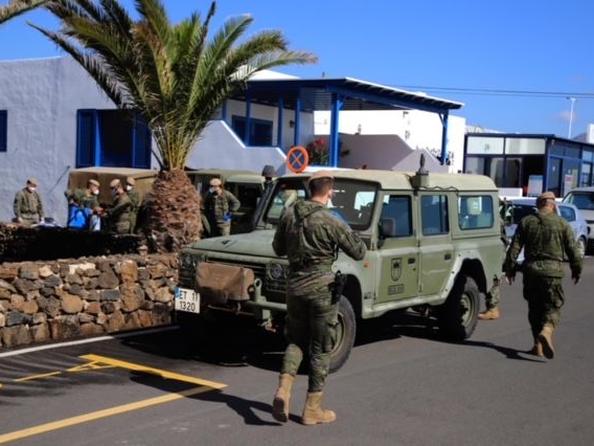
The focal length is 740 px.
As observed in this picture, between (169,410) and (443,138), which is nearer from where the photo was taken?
(169,410)

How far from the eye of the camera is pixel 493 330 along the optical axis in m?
9.64

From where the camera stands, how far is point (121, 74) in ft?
38.0

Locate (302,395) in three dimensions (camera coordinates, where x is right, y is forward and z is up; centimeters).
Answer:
(5, 626, -145)

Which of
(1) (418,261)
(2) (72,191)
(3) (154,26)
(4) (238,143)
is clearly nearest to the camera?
(1) (418,261)

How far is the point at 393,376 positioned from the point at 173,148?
607 cm

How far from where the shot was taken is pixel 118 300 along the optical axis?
357 inches

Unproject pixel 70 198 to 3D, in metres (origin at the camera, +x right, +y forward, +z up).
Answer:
(-5.19, 17.11, 0.56)

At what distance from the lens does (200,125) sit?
473 inches

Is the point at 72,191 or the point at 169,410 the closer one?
the point at 169,410

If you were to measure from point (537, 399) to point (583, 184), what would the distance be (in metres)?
32.4

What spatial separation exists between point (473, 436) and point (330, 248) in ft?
5.60

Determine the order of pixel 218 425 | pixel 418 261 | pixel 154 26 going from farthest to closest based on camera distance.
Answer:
pixel 154 26 > pixel 418 261 > pixel 218 425

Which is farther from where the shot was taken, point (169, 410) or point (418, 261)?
point (418, 261)

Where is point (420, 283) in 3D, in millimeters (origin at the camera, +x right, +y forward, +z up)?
(1355, 8118, -657)

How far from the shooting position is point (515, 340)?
895 centimetres

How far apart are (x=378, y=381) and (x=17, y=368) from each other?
134 inches

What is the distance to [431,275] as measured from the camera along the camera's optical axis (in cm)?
825

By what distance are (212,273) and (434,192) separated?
2898 mm

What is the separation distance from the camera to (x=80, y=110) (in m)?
25.4

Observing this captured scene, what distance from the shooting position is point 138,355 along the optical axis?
768 cm

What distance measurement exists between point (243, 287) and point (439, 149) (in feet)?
93.3

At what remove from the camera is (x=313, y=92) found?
22855 mm
